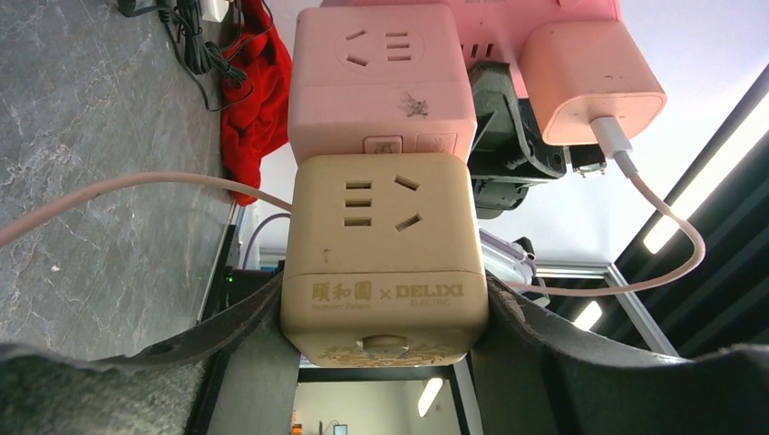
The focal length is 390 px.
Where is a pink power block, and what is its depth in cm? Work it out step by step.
Location: (380, 83)
Edge pixels: (291, 85), (468, 82)
Span in pixels = √((468 - 291)² + (85 - 82)²) = 177 px
True span ≈ 5.7 cm
Depth = focal length × true span / span in pixels = 390 × 5.7 / 177 = 12.6 cm
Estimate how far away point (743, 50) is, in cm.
70.7
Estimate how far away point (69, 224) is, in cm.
18.5
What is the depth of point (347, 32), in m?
0.14
